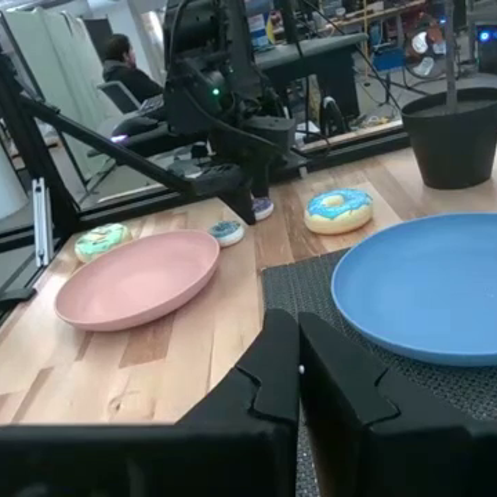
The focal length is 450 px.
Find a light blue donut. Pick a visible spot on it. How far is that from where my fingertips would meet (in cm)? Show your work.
Where the fingertips would meet: at (298, 331), depth ≈ 10.9 cm
Light blue donut: at (356, 199), depth ≈ 52.9 cm
Forward = object depth - fingertip depth = 52.9 - 10.9 = 42.0 cm
Right of the fingertips ≈ 10.9 cm
Down from the fingertips ≈ -8.4 cm
Total distance = √(forward² + right² + down²) = √(42.0² + 10.9² + (-8.4)²) = 44.2 cm
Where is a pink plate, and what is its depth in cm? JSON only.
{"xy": [145, 278], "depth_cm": 53.9}
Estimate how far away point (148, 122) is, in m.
1.179
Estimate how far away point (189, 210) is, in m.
0.726
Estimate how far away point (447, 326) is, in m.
0.332
